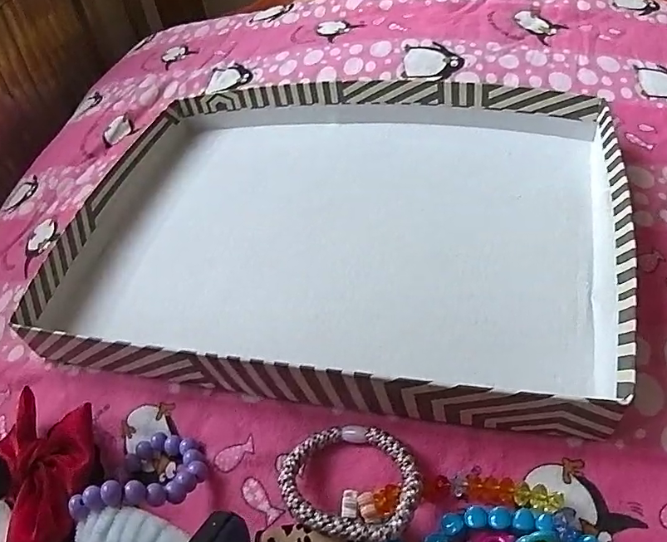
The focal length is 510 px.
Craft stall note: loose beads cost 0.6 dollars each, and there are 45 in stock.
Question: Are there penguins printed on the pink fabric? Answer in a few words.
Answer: Yes, there are penguins.

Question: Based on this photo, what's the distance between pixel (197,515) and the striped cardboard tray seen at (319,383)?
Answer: 8.2 cm

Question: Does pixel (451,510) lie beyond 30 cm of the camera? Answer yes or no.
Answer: no

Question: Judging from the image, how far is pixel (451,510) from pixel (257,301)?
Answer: 15.0 cm

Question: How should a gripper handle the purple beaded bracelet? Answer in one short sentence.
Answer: Grip it lightly by a few beads and lift without stretching it.

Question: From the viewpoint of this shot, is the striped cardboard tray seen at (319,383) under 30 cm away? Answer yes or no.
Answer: yes

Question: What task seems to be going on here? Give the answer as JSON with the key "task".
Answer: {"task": "probably putting bracelets and other accessories into a shallow box"}

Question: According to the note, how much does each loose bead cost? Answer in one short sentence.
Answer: Each loose bead costs 0.6 dollars.

